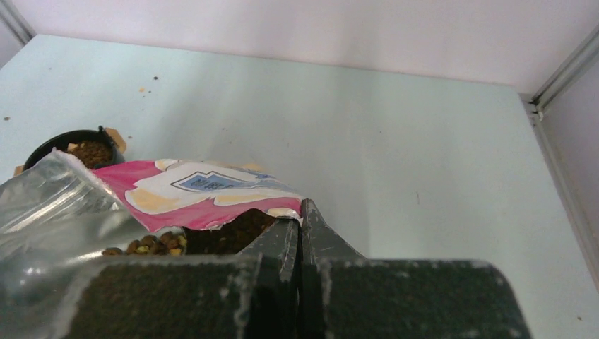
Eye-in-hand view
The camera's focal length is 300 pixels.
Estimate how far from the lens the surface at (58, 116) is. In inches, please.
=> approx. 22.4 inches
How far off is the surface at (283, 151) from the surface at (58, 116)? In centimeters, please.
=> approx. 43.4 centimeters
